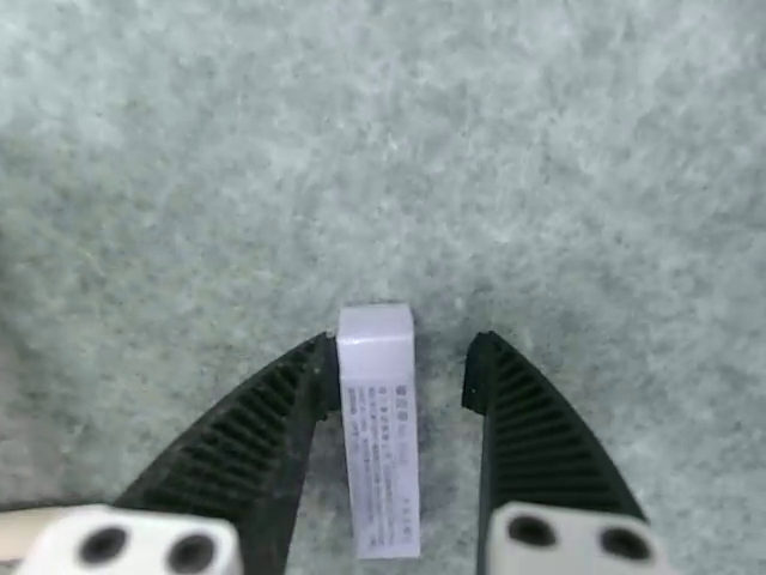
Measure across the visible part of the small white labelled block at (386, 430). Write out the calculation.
Physical size ≈ 1.6 cm
Opposite edges: (343, 432), (416, 430)
Size in pixels = √((416 - 343)² + (432 - 430)²) = 73 px
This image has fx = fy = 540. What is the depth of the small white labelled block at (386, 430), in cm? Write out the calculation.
Distance = focal length × physical size / size in pixels = 540 × 1.6 / 73 = 11.8 cm
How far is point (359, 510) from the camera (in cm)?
12.7
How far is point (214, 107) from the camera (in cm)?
10.3
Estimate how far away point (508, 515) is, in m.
0.077
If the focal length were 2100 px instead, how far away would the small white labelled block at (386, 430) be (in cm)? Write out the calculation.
Distance = focal length × physical size / size in pixels = 2100 × 1.6 / 73 = 46.0 cm
